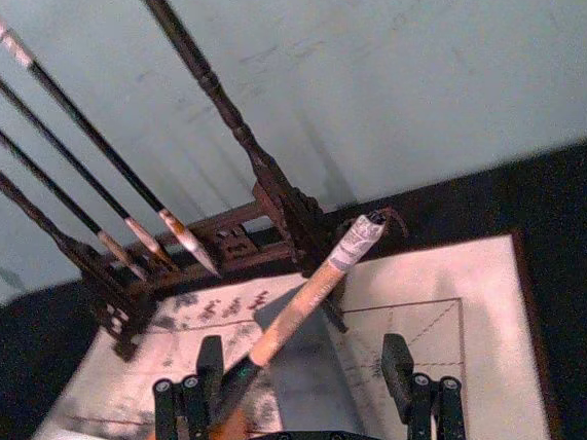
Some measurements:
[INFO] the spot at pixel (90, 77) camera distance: 16.5 inches
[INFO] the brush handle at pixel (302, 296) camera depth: 8.9 inches
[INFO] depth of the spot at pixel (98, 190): 13.1 inches
